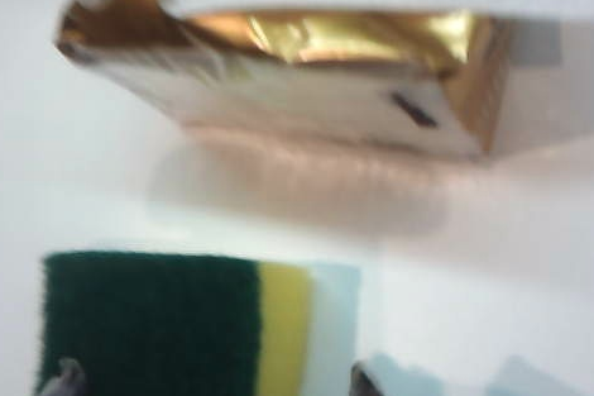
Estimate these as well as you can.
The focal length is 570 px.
Prompt: Ignoring left-right and up-down, how far ahead of the fingers along the gripper's axis is the sponge at x=186, y=343?
A: 3 cm B: 2 cm
Response: A

Prompt: Is the tool tip left of the sponge at x=186, y=343?
A: No B: Yes
Response: A

